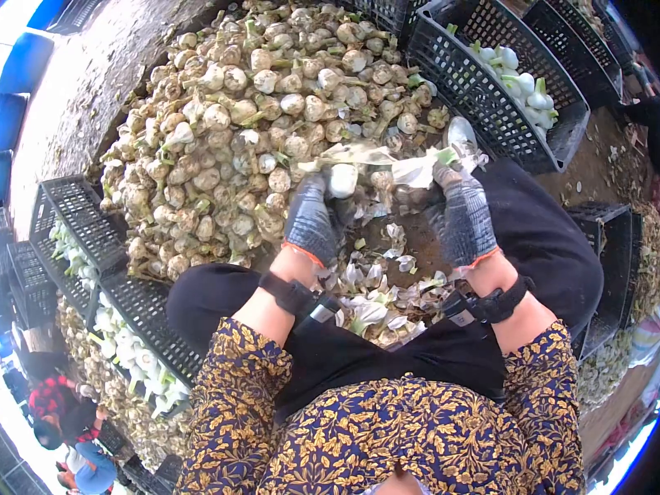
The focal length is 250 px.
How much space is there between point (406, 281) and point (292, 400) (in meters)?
0.418

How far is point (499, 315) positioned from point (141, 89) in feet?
3.445

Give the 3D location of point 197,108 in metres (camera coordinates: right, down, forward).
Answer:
(-0.285, -0.309, 0.442)

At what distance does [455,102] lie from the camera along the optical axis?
0.514 m

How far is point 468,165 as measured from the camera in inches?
19.24

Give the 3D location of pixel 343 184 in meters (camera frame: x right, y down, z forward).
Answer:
(0.017, -0.078, 0.308)

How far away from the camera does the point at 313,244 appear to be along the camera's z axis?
0.947 ft

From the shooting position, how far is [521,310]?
20.9 cm

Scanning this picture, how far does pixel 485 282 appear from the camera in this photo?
22.9cm

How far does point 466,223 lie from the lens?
8.56 inches

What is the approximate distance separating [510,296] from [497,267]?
38mm

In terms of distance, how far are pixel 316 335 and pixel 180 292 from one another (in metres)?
0.212

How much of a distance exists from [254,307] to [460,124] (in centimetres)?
60.4

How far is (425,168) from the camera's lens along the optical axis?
250 millimetres

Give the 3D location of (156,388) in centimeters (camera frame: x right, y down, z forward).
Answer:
(-51.2, 43.2, 54.3)

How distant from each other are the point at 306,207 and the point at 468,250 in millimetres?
181

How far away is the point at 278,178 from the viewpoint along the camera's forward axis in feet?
1.732

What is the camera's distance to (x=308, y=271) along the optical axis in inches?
11.52
